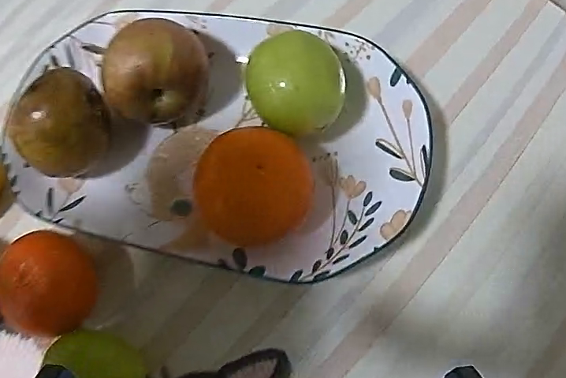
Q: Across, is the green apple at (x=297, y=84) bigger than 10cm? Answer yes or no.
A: No
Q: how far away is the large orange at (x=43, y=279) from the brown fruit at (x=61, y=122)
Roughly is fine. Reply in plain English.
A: I get 9cm.
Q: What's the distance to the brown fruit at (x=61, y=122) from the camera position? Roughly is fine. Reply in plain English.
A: 25cm or so.
